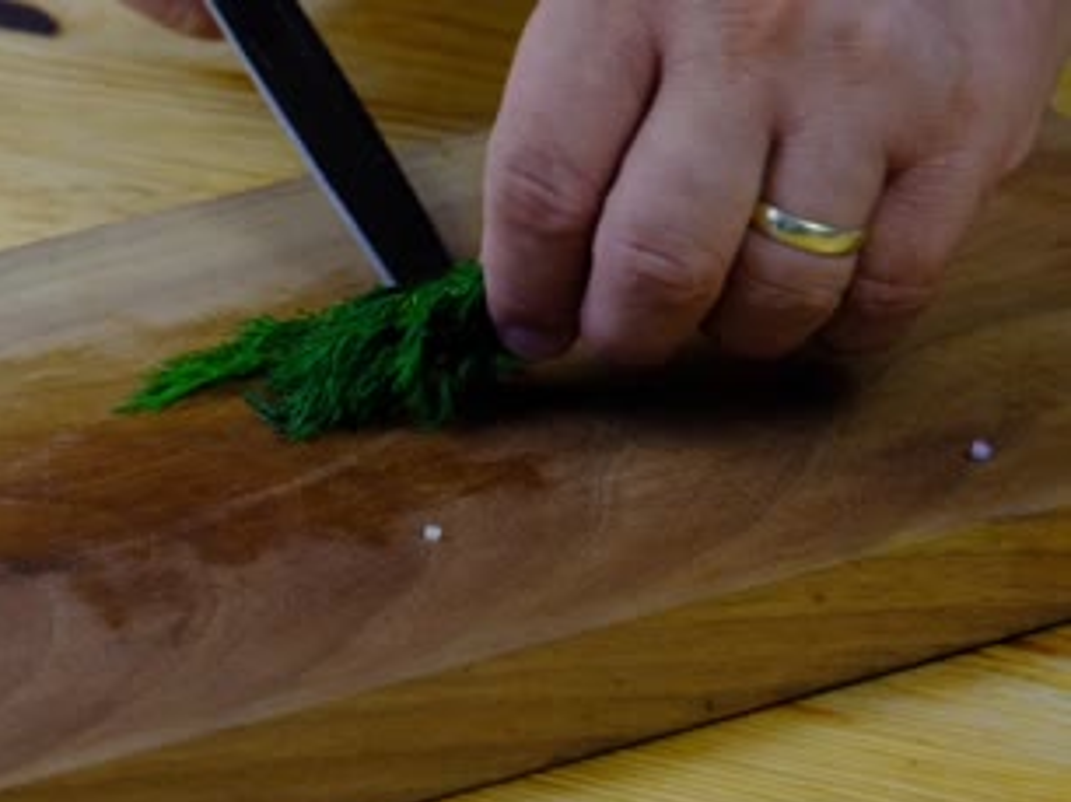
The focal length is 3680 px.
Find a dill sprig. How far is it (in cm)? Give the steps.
Location: (351, 362)
Edge pixels: (124, 404), (498, 341)
Apparent span = sqrt((498 - 124)^2 + (404 - 341)^2) = 379 px
Real span ≈ 7.6 cm
Depth = focal length * real span / apparent span = 3680 * 7.6 / 379 = 73.8 cm
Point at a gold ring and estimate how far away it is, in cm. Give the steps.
Location: (806, 232)
Edge pixels: (754, 218), (859, 246)
Apparent span = sqrt((859 - 754)^2 + (246 - 218)^2) = 109 px
Real span ≈ 2.1 cm
Depth = focal length * real span / apparent span = 3680 * 2.1 / 109 = 70.9 cm
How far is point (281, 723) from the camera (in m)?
0.661
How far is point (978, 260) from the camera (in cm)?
77.9
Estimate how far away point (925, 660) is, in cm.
70.9
